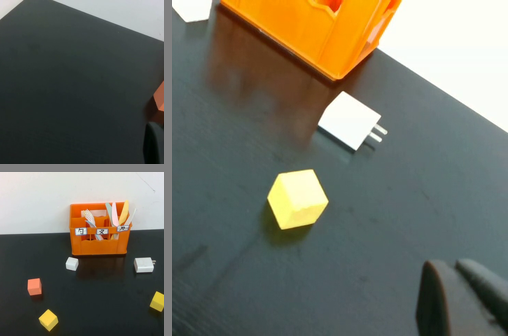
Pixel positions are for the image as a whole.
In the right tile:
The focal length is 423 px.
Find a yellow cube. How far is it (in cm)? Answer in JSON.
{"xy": [297, 199], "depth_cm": 35.5}
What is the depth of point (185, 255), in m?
0.333
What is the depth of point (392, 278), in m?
0.383
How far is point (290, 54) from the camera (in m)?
0.537
